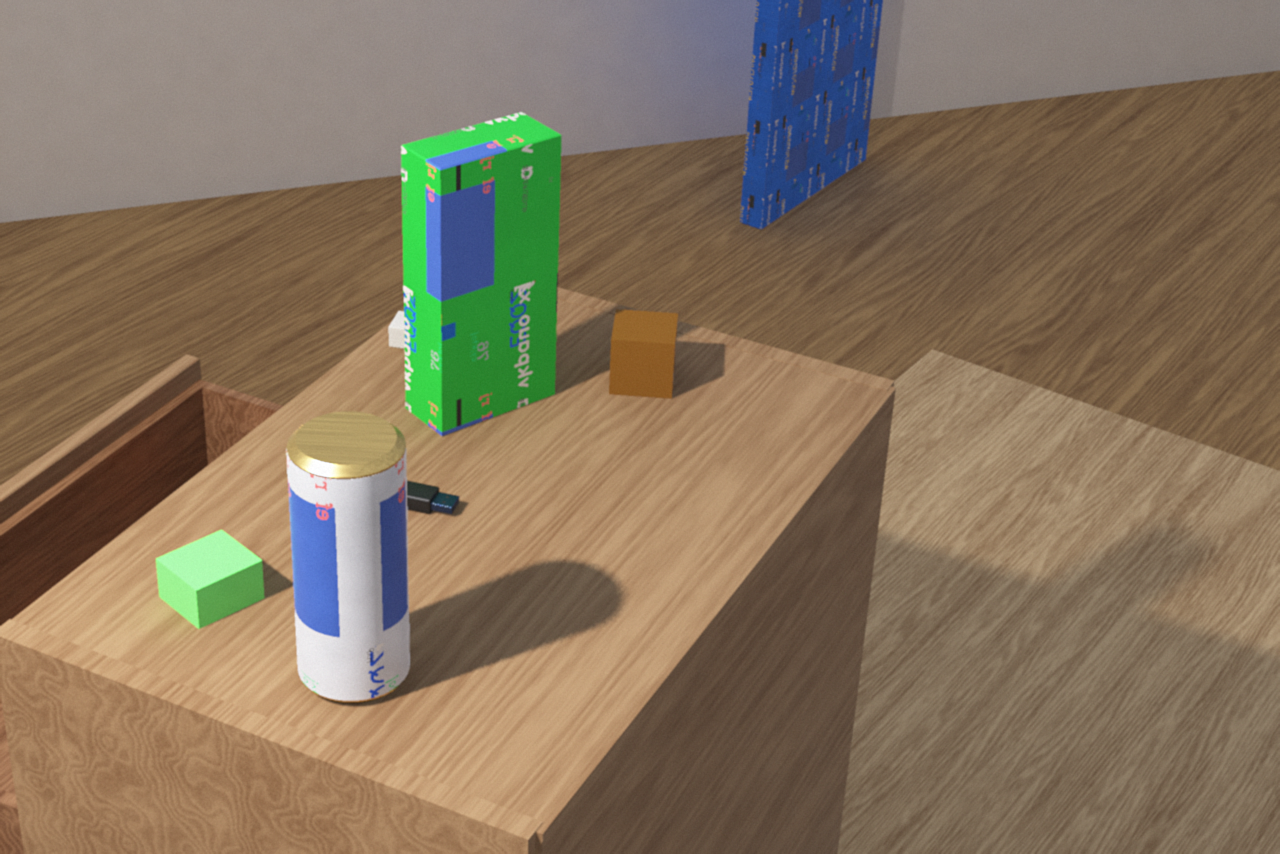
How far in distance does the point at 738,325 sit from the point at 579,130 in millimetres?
801

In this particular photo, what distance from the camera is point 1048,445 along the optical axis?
2272mm

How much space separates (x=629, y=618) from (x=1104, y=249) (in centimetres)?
339.6

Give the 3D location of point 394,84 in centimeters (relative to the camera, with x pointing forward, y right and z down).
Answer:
(433.5, -50.2, -70.0)

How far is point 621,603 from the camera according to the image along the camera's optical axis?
3.529 feet

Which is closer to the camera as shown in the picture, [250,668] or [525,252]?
[250,668]

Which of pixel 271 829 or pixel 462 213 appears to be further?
pixel 462 213

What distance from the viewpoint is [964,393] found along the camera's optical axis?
235.7 centimetres

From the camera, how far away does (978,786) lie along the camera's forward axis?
180.1cm

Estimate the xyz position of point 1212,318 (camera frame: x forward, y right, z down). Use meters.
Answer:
(4.065, 1.097, -0.208)

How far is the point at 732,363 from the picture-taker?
1287 millimetres

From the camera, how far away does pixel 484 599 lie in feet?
3.521

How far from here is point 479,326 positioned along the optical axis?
1.182 m

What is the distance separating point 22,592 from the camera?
4.523 ft

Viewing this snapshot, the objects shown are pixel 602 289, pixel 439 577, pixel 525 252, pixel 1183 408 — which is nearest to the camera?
pixel 439 577

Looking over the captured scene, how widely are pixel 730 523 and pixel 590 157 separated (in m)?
3.483

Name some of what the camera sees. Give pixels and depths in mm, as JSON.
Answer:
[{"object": "can", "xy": [350, 555], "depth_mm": 950}, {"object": "cube", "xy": [643, 353], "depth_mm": 1233}]

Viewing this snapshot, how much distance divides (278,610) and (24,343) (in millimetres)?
2891
